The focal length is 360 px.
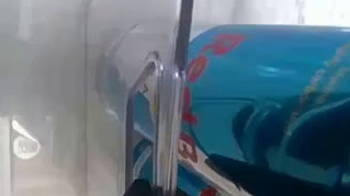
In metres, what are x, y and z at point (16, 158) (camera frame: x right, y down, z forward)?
(-0.083, 0.031, 0.173)

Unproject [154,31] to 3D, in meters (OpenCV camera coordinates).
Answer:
(-0.012, -0.035, 0.195)

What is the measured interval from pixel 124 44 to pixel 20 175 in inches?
3.50

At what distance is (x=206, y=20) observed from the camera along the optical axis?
0.208m

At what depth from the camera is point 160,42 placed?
0.649 feet

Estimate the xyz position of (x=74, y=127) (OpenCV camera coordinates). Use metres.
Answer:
(-0.054, 0.016, 0.185)

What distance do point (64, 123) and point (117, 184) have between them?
51 mm

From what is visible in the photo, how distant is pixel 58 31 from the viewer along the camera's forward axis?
0.171 m

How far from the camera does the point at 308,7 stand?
242mm

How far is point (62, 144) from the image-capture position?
0.183 meters

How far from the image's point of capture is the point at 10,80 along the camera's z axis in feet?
0.540

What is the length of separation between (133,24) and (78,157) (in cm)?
7.7

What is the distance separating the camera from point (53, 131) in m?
0.180

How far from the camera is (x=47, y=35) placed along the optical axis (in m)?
0.169

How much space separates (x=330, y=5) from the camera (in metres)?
0.251

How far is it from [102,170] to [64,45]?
7.3cm

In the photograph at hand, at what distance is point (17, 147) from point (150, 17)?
0.317 feet

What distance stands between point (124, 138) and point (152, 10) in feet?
0.234
